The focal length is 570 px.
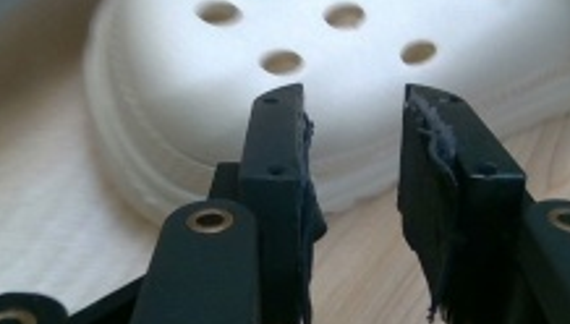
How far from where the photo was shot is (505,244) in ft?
0.261

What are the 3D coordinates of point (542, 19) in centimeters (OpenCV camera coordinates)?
(6.9, -3.8, 14.7)

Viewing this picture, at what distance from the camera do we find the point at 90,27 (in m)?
0.196

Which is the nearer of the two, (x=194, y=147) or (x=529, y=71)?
(x=194, y=147)

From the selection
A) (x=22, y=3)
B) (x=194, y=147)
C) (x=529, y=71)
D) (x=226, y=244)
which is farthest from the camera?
(x=22, y=3)

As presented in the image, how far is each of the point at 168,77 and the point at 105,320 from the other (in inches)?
2.71

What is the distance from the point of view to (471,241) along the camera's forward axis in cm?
8.0

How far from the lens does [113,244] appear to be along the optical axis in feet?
0.559

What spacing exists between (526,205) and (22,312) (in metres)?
0.064

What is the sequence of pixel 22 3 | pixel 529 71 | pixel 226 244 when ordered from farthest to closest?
pixel 22 3 > pixel 529 71 > pixel 226 244

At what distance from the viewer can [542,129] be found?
9.06 inches

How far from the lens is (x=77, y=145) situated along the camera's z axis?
0.179 metres

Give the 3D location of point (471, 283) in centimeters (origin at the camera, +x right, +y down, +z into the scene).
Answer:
(2.7, 1.8, 8.3)

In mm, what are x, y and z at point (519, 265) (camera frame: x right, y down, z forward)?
(32, 14, 77)

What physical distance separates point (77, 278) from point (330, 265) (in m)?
0.077

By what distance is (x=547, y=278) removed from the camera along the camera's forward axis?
0.221 ft

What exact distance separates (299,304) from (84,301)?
10.0 cm

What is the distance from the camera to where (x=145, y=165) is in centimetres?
14.0

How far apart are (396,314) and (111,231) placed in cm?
9.3

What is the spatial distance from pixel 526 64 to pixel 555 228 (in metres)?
0.096

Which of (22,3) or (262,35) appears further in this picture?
(22,3)

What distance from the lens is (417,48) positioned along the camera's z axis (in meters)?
0.143

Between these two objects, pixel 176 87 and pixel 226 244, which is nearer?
pixel 226 244
